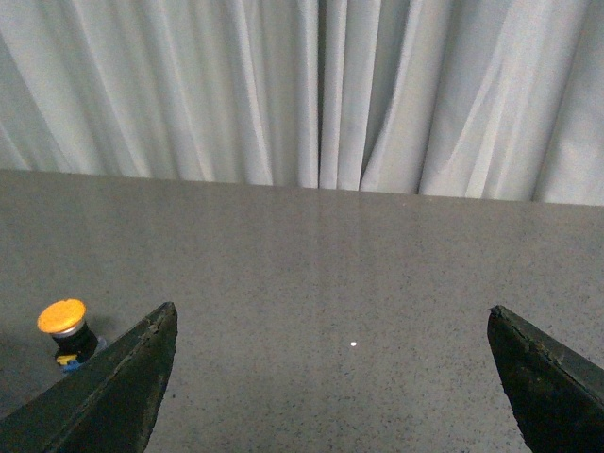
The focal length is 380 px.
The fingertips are 24.0cm off the table.
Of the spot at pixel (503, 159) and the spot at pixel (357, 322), the spot at pixel (503, 159) is higher.
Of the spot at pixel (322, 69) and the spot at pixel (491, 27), the spot at pixel (322, 69) is lower.
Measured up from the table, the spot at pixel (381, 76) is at 20.3cm.
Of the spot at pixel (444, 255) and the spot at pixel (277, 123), the spot at pixel (277, 123) is higher.
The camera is 31.3cm above the table.
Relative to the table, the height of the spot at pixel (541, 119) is 14.3cm.
